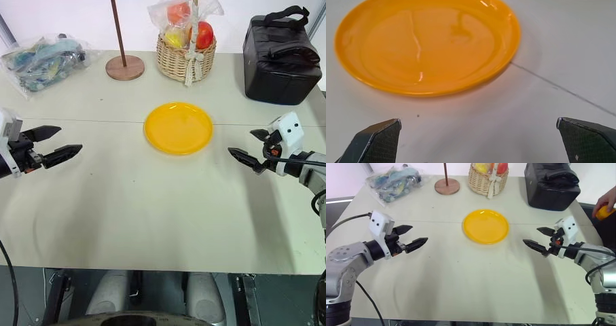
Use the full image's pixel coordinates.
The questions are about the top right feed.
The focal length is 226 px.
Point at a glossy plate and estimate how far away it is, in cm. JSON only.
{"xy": [429, 40], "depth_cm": 27.5}
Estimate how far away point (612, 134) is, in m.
0.074
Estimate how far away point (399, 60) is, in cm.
24.8
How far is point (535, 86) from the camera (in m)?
0.230
